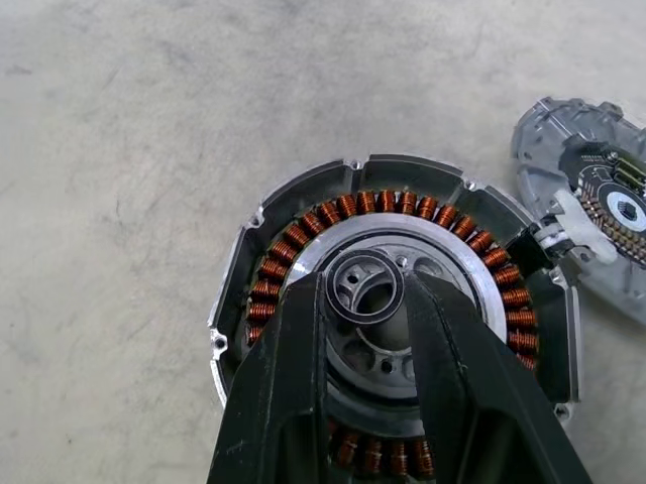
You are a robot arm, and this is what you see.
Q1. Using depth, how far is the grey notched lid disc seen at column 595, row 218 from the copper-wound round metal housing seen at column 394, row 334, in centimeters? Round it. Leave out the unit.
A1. 7

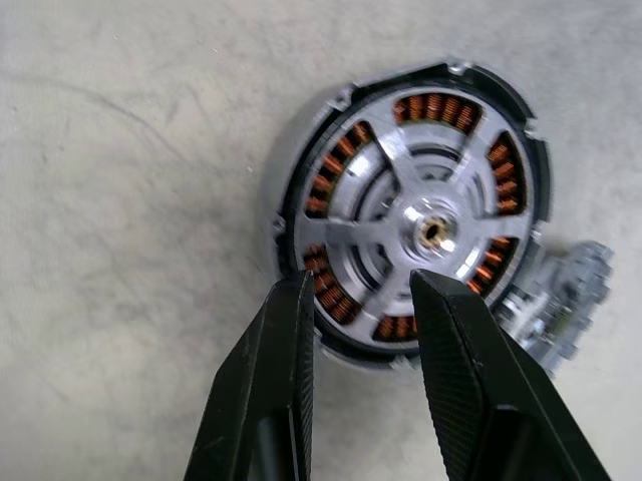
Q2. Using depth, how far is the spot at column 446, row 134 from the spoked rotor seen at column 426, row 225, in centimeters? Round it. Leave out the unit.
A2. 3

